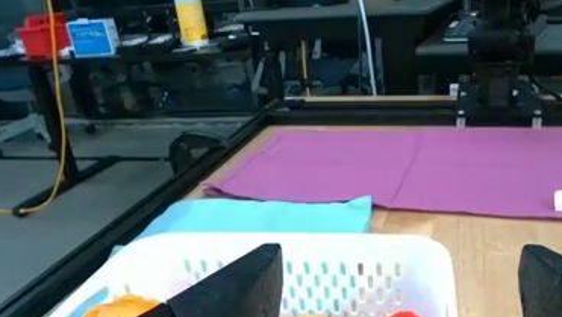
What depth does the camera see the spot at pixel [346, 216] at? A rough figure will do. 485 mm
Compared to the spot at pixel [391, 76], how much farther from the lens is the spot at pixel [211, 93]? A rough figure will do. 2802 mm
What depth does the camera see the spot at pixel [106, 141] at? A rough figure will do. 3767 mm
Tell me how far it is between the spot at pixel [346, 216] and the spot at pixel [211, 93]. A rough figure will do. 3489 mm
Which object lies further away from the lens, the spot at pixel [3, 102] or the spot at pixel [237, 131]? the spot at pixel [3, 102]
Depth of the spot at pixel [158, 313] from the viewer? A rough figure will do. 74 mm
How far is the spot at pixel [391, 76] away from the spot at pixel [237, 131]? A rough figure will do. 483 mm
